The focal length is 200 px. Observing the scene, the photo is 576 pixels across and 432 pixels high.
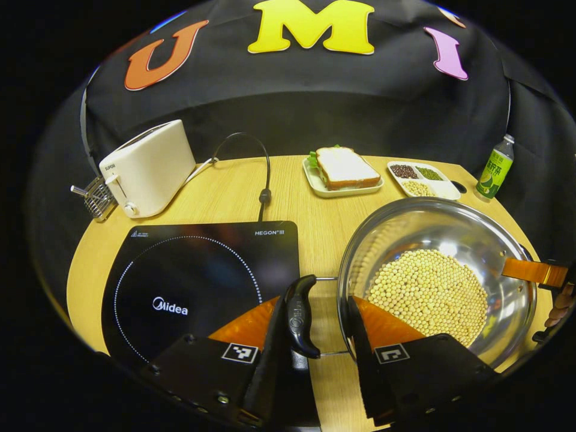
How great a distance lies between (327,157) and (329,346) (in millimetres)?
361

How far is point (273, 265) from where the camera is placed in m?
0.179

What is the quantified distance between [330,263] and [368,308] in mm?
116

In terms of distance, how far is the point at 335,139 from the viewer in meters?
0.482

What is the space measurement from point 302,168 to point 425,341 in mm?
410

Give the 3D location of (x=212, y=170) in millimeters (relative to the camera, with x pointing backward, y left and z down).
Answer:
(-450, 195, -130)

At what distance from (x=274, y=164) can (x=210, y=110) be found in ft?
0.877

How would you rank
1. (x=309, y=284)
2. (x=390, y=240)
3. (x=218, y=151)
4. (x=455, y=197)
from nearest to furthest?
(x=309, y=284) < (x=390, y=240) < (x=455, y=197) < (x=218, y=151)

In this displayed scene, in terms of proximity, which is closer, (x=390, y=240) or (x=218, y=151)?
(x=390, y=240)

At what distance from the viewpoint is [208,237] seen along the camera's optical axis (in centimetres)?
20.1

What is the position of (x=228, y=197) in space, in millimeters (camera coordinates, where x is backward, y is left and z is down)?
(-351, 114, -39)

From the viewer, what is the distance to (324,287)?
0.198m

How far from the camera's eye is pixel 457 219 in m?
0.173

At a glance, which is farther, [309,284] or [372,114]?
[372,114]

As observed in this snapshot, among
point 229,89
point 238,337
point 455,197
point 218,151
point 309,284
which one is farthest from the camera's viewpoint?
point 218,151

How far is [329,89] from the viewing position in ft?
1.259

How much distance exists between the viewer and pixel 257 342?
0.080 meters

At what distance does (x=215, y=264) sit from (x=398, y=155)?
1.863ft

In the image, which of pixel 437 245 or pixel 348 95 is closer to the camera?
pixel 437 245

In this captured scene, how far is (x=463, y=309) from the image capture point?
125 millimetres

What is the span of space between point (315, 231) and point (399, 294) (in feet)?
0.486

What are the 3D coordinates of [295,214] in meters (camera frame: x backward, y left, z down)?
(-0.299, -0.011, -0.003)

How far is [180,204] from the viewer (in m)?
0.347
